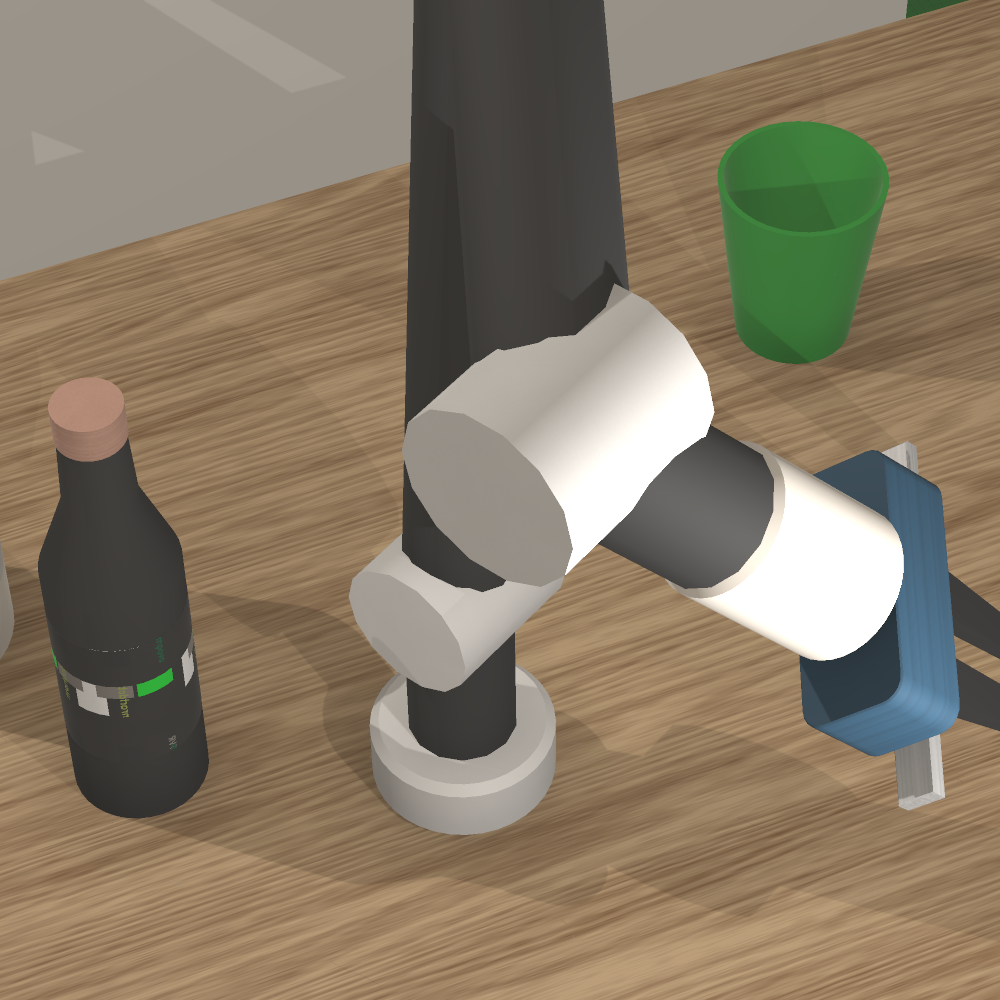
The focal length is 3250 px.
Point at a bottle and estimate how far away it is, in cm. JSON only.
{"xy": [118, 617], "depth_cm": 133.1}
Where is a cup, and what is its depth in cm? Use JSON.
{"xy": [792, 270], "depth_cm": 155.5}
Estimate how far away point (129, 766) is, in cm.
140.3
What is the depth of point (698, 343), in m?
1.625
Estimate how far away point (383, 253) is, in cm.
167.2
